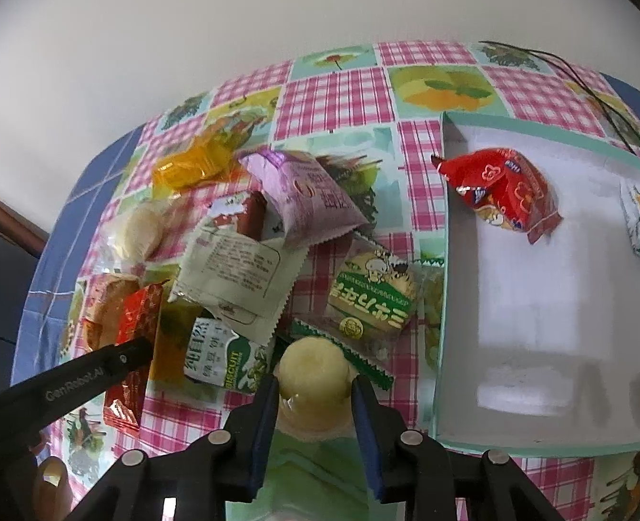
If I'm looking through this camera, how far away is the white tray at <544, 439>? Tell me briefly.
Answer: 4.1 inches from the camera.
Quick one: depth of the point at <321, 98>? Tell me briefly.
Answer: I'd say 11.6 inches.
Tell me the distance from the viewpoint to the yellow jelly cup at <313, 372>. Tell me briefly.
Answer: Estimated at 4.2 inches.
